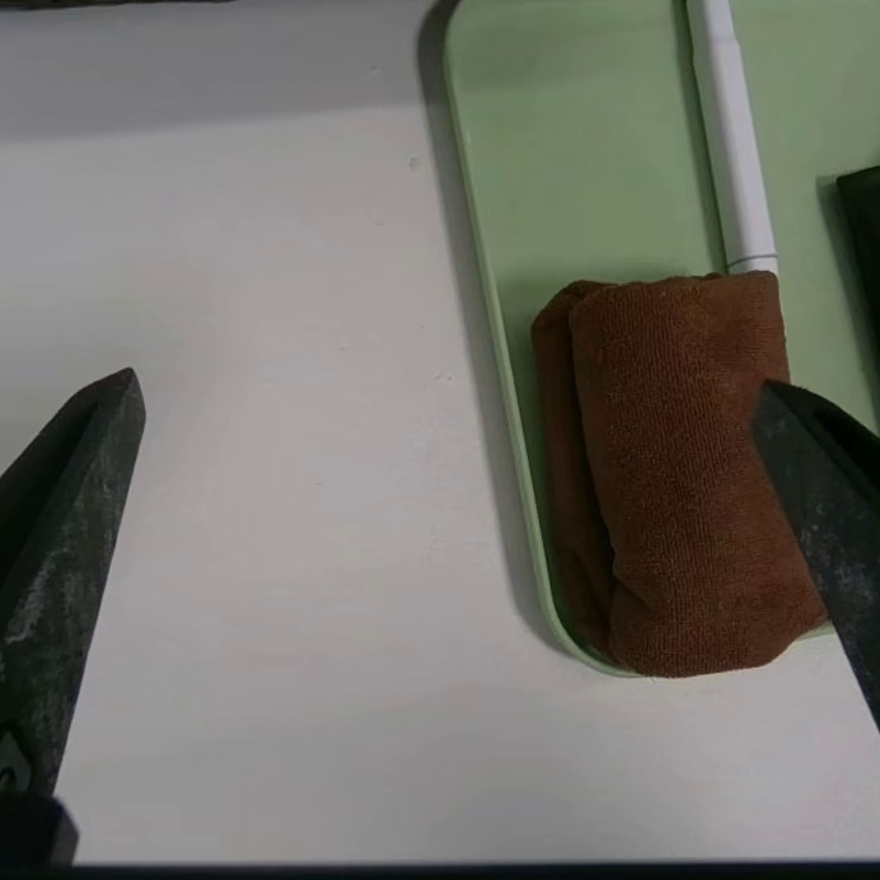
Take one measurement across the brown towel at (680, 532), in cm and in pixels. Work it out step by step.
Actual size ~ 12.4 cm
Edges: (645, 283), (701, 673)
Size in the image = sqrt((701 - 645)**2 + (673 - 283)**2) = 394 px
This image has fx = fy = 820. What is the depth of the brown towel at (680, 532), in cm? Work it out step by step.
Distance from the camera = focal length * actual size / size in the image = 820 * 12.4 / 394 = 25.8 cm
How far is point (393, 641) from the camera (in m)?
0.289
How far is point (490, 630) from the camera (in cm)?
29.6
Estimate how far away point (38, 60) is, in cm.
28.9
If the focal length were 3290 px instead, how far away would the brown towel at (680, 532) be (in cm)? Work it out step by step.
Distance from the camera = focal length * actual size / size in the image = 3290 * 12.4 / 394 = 103.5 cm
